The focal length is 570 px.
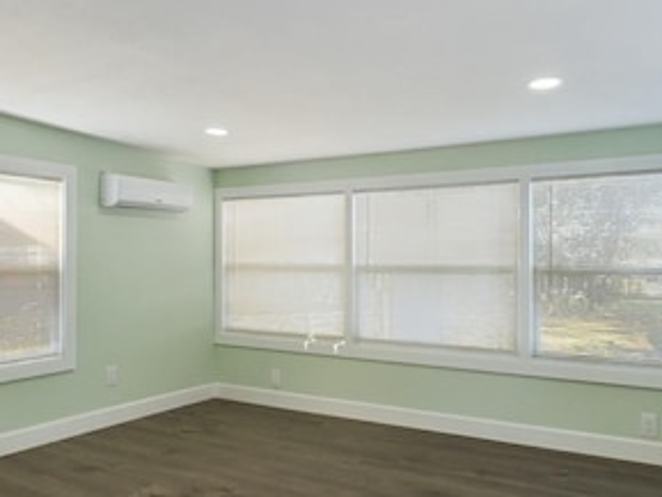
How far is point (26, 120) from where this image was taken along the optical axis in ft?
12.9

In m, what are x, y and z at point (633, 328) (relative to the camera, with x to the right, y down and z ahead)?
(2.05, 0.55, 3.86)

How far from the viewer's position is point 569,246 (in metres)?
4.09

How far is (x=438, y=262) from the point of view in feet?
15.2

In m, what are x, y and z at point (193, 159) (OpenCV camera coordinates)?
(-1.26, -0.82, 5.27)

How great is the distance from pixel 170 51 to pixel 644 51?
2168 mm

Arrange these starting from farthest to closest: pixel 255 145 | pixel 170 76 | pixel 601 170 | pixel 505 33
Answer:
pixel 255 145 > pixel 601 170 > pixel 170 76 > pixel 505 33

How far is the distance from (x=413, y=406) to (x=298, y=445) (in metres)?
1.04

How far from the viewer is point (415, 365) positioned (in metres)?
4.66

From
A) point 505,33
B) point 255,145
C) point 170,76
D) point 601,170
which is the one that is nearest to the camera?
point 505,33

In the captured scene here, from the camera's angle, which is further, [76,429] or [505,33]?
[76,429]

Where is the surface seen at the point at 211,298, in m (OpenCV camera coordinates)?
(-1.18, 0.50, 5.64)

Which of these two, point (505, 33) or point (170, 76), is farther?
point (170, 76)

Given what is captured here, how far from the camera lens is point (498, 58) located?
271 cm

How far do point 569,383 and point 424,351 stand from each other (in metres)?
1.10

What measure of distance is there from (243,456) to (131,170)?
2.51 m

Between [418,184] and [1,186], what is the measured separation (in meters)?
3.08

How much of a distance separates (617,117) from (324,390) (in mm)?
3162

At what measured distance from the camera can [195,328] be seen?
5449 millimetres

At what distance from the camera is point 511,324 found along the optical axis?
4297 mm

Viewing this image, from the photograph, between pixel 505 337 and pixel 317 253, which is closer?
pixel 505 337

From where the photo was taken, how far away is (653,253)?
3810mm

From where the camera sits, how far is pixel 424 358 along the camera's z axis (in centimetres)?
460
